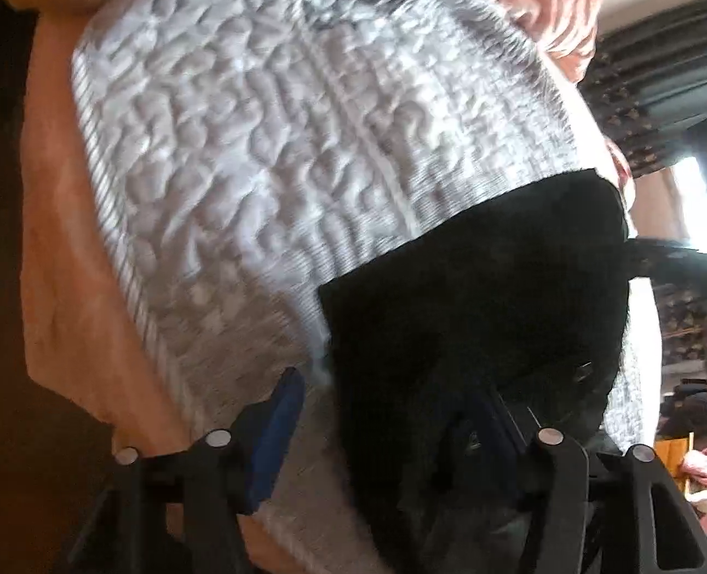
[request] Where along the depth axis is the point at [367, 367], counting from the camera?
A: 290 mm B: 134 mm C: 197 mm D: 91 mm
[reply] B: 134 mm
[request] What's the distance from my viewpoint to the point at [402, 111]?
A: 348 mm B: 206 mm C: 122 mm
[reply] B: 206 mm
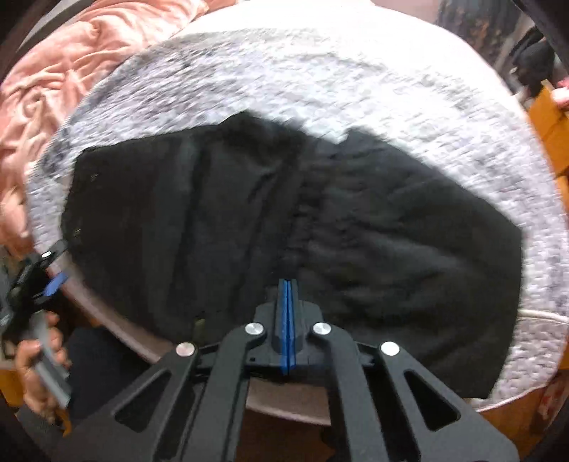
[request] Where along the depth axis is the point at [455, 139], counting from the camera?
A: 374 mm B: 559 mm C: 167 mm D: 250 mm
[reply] D: 250 mm
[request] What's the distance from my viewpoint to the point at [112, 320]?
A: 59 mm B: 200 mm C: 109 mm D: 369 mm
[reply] B: 200 mm
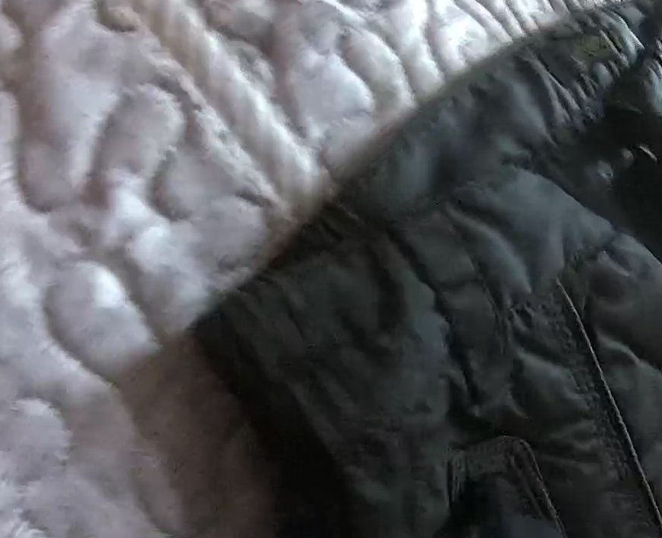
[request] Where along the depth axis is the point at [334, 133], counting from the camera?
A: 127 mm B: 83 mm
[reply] A: 127 mm
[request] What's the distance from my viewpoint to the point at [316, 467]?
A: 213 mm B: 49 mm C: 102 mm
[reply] C: 102 mm
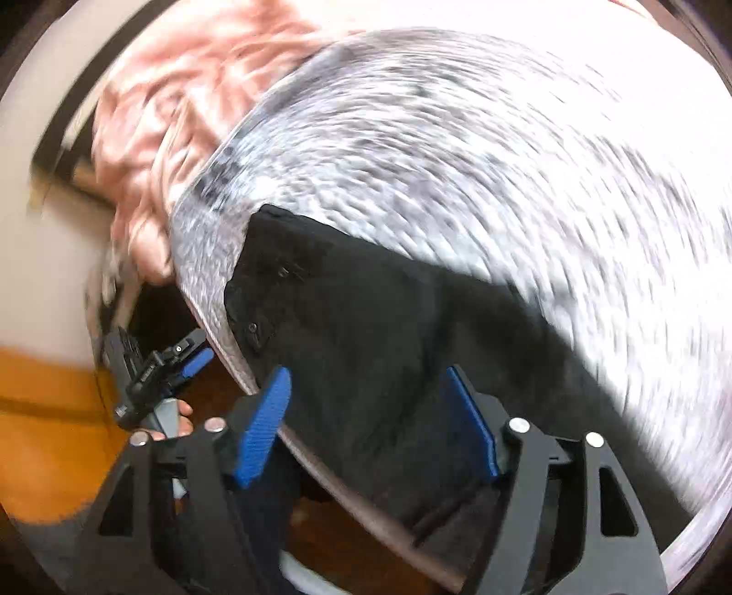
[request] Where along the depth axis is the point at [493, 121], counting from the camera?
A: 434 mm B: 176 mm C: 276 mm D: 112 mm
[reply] C: 276 mm
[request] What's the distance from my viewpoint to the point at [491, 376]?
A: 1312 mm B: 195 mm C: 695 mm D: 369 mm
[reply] B: 195 mm
